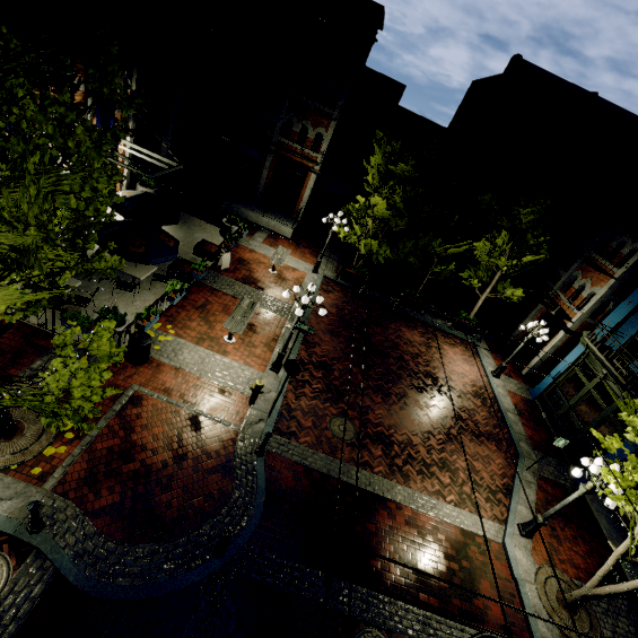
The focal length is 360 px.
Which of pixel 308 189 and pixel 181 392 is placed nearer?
pixel 181 392

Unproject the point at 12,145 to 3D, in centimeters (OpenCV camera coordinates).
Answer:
(-377, -214, 438)

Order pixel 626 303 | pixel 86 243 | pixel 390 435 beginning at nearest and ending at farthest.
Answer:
pixel 86 243, pixel 390 435, pixel 626 303

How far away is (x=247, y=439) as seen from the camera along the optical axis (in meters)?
10.1

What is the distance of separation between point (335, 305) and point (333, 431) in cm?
811

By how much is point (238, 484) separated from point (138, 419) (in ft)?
10.3

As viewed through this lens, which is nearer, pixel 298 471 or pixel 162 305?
pixel 298 471

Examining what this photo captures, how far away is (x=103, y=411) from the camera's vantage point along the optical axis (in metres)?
9.18

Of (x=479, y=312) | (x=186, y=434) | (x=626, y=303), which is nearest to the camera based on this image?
(x=186, y=434)

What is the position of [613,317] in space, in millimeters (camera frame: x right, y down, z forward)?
(12832, -45, 15983)

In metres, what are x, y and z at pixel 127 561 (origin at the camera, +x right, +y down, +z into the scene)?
(-3.78, 4.78, 7.03)

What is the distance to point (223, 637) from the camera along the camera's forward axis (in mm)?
6747

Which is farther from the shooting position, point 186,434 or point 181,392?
point 181,392

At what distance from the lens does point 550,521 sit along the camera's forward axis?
12.2 m

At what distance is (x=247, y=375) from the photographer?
12.1m

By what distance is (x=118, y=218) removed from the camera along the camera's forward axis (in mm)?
16857

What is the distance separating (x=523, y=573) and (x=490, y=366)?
10918mm

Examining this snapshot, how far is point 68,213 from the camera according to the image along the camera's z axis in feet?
18.8

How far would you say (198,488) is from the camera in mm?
8676

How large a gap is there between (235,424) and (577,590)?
10250 millimetres

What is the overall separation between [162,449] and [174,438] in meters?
0.43

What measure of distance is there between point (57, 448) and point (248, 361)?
19.5 ft

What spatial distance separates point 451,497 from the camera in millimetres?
11543
